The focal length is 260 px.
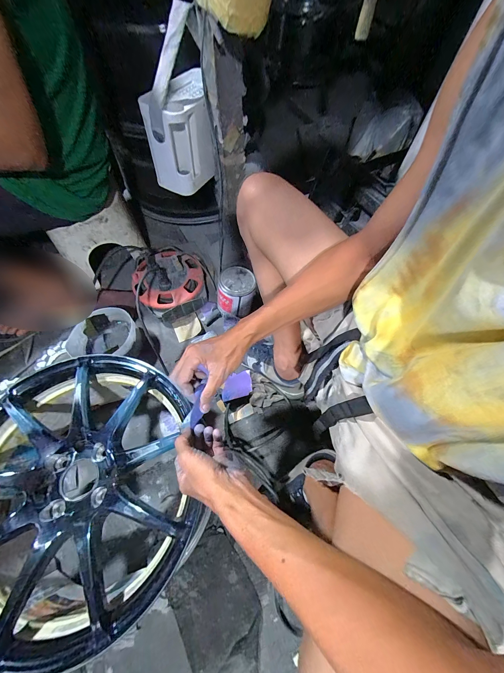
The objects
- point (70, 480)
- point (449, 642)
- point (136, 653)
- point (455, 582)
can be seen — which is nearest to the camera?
point (449, 642)

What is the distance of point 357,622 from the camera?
0.635 ft

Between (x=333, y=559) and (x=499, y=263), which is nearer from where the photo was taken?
(x=499, y=263)

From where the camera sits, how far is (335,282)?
0.396 m

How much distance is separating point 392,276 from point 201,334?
0.531m

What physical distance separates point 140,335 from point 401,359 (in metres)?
0.595

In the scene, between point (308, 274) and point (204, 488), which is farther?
point (308, 274)

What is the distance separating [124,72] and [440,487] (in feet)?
3.486

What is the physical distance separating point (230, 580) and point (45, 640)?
299mm

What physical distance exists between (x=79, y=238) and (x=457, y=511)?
2.910 feet

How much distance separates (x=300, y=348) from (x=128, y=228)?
22.67 inches

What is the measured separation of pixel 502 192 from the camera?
0.193 m

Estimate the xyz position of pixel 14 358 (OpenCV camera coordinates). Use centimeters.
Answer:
(-64.1, 6.0, 70.4)

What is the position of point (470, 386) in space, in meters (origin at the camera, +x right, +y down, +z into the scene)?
(0.166, 0.038, 0.198)

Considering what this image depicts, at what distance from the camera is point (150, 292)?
0.708 m

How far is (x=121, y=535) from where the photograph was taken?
539 mm

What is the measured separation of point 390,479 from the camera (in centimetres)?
32.7

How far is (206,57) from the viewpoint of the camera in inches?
17.58

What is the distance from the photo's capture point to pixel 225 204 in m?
0.663

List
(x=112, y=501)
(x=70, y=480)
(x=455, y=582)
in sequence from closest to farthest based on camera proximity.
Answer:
(x=455, y=582)
(x=112, y=501)
(x=70, y=480)

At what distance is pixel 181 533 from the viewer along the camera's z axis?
387 mm

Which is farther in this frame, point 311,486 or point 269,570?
point 311,486

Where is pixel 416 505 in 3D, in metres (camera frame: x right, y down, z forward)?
(0.186, 0.192, 0.296)
